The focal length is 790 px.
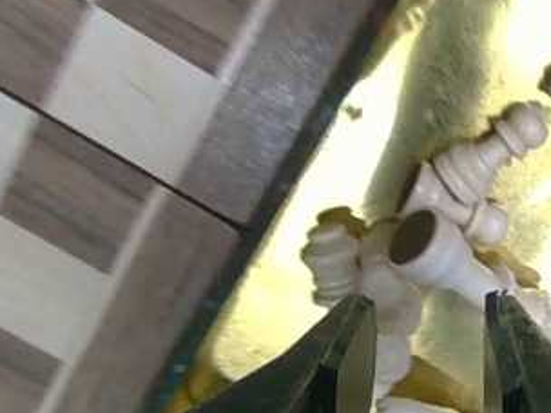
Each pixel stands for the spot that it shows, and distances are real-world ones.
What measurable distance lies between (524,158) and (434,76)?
0.031 metres

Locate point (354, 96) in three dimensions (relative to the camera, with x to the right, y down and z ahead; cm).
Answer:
(2.0, -2.8, 19.9)

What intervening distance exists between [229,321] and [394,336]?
0.057 meters

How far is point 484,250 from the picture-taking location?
0.204m

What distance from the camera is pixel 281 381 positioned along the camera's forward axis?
0.101 metres

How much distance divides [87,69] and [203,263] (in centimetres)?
5.2

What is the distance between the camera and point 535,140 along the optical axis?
191 mm

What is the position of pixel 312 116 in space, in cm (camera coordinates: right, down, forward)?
(0.9, -2.1, 18.3)

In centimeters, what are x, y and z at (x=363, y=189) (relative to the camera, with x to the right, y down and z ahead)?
(2.4, -0.5, 20.7)

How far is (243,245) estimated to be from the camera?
0.650 ft

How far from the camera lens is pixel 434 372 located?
21.9cm

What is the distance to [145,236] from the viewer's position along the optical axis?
20.3 centimetres

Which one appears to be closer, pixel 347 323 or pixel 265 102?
pixel 347 323

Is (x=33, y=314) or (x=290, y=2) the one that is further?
(x=33, y=314)

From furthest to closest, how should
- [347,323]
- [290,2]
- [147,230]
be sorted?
1. [147,230]
2. [290,2]
3. [347,323]

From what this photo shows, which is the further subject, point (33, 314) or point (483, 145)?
point (33, 314)

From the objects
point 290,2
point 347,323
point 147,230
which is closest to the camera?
point 347,323

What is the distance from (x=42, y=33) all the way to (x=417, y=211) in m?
0.093

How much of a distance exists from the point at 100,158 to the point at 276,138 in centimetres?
4.2

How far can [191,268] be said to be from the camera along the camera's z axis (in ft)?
0.667

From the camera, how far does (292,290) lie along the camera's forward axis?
222mm

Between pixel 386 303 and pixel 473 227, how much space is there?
0.029 metres

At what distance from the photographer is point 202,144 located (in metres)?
0.192
